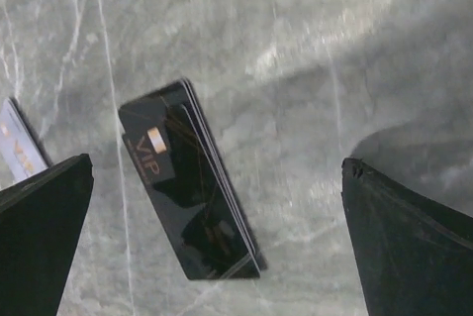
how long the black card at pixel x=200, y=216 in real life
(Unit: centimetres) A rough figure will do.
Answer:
Roughly 10 centimetres.
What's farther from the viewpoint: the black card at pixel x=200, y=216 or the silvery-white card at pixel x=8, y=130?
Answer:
The silvery-white card.
